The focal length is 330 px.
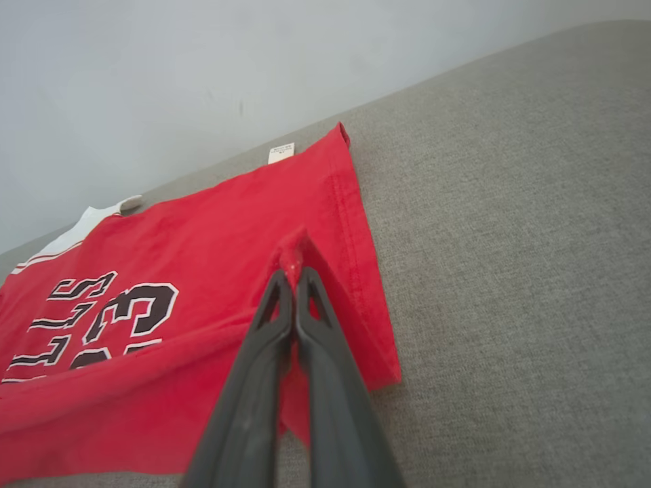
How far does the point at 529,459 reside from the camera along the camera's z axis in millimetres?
124

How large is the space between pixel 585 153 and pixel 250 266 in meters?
0.21

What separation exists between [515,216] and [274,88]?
1.246ft

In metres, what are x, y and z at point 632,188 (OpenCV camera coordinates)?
(0.159, -0.029, 0.176)

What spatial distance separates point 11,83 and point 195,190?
0.37 m

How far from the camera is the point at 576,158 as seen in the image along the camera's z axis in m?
0.20

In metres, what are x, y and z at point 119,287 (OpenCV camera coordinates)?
(-0.158, 0.033, 0.245)

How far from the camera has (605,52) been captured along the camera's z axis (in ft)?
0.88

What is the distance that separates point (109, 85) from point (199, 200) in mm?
297

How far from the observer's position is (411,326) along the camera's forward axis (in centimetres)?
16.6

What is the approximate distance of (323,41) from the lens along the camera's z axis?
0.42 m

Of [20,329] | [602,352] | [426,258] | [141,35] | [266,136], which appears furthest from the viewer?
[266,136]

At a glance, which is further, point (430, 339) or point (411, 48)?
point (411, 48)

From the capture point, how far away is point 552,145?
212 mm

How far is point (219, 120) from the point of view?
1.591ft

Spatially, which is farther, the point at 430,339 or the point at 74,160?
the point at 74,160

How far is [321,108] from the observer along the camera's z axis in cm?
48.1

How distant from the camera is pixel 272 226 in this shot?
0.753 feet

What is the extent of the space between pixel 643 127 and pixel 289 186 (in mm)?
224

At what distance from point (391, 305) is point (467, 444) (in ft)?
0.22

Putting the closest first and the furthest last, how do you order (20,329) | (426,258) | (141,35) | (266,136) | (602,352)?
1. (602,352)
2. (426,258)
3. (20,329)
4. (141,35)
5. (266,136)

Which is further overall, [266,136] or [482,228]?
[266,136]

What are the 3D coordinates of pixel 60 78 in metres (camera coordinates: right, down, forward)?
(-0.364, -0.228, 0.424)
